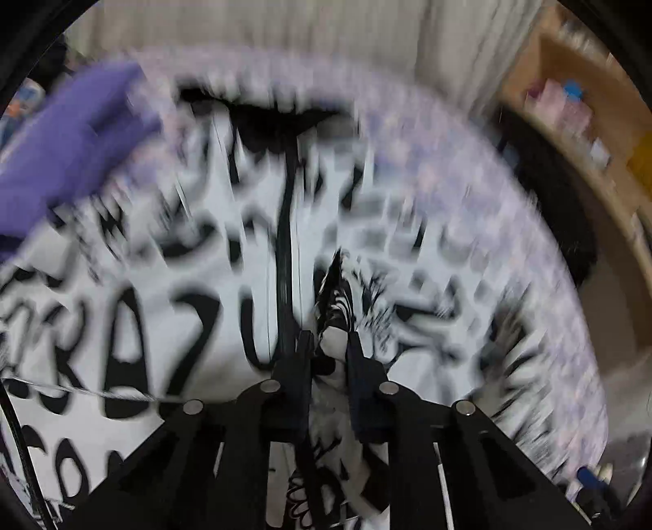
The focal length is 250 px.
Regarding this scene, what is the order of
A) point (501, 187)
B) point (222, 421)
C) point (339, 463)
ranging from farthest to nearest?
1. point (501, 187)
2. point (339, 463)
3. point (222, 421)

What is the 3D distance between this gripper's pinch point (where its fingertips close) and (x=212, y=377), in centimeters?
8.4

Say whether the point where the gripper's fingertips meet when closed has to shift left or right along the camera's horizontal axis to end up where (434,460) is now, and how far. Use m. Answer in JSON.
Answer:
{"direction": "right", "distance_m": 0.029}

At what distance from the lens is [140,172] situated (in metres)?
0.225

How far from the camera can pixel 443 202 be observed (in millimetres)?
341

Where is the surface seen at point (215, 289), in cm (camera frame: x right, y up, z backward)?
(-8.2, -1.0, -17.7)

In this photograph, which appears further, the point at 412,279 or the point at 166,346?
the point at 412,279

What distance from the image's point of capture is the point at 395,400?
0.072m

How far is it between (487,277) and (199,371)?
1.048 feet

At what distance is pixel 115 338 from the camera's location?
133 millimetres

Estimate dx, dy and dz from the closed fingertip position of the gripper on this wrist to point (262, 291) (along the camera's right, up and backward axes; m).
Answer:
(-0.047, 0.023, -0.057)

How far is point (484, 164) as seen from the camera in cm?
49.4

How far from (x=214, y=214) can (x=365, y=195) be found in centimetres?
16.6

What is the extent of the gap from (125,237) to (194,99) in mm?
202

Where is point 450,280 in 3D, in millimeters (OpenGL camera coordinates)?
(136, -5, -247)

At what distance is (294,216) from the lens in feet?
0.758

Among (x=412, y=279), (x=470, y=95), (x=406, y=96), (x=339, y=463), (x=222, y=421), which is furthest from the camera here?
(x=470, y=95)

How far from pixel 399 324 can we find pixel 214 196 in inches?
7.90

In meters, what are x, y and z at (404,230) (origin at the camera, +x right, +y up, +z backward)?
(0.086, 0.049, -0.261)

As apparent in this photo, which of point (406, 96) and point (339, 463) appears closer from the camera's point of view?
point (339, 463)

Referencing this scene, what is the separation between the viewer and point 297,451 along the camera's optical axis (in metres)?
0.128

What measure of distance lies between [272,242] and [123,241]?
0.135 metres

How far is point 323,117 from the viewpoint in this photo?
26.7 centimetres

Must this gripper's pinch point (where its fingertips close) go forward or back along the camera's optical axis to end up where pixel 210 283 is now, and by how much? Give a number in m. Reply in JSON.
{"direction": "forward", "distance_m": 0.048}

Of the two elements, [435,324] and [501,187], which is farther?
[501,187]

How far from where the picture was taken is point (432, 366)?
0.193 m

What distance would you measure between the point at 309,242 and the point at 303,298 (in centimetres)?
5.6
